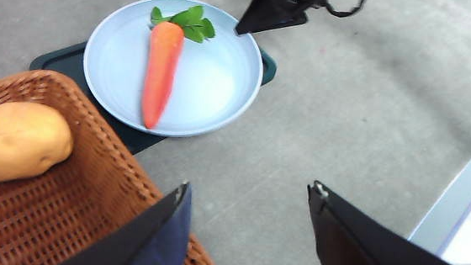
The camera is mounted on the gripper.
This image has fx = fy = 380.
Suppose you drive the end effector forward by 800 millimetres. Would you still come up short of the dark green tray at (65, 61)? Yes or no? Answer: no
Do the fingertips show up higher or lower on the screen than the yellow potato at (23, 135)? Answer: lower
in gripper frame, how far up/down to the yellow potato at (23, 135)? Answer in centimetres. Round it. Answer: 5 centimetres down
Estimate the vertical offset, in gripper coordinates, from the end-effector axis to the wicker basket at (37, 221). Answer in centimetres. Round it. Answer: 12 centimetres down
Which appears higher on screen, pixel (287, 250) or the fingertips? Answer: the fingertips
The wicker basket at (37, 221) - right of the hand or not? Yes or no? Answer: no
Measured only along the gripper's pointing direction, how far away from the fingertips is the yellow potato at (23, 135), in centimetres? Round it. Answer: 17 centimetres
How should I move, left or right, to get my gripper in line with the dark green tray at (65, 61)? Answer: left
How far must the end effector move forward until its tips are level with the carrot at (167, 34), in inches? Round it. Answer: 15 inches
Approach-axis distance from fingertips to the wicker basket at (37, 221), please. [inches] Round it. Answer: 6 inches
